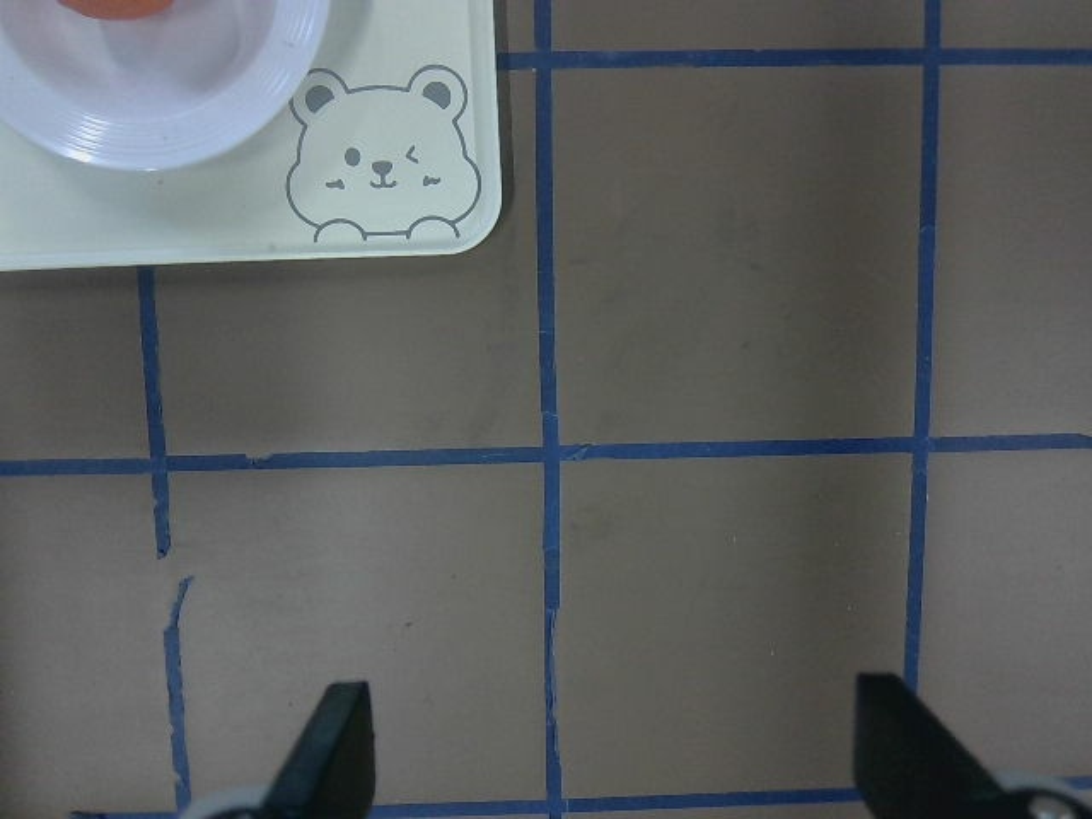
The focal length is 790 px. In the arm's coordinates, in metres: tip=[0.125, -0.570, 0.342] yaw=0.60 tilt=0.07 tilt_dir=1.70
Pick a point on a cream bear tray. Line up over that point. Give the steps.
Cream bear tray: at (377, 162)
Where the gripper would land: (554, 473)
Error right in the image ~ -0.102 m
Error up in the image ~ 0.193 m
Image right, in the arm's axes = (cos(yaw), sin(yaw)) = (cos(0.60), sin(0.60)) = (0.825, 0.565)
Image up, in the arm's axes = (-sin(yaw), cos(yaw)) = (-0.565, 0.825)
Move = error right * image right + error up * image up = -0.102 * (0.825, 0.565) + 0.193 * (-0.565, 0.825) = (-0.193, 0.102) m
New position = tip + move = (0.125, -0.570) + (-0.193, 0.102) = (-0.068, -0.468) m
Length of the move = sqrt((-0.193)**2 + 0.102**2) = 0.218 m
Lined up before the move (within 0.02 m)? 0.218 >= 0.02, so no
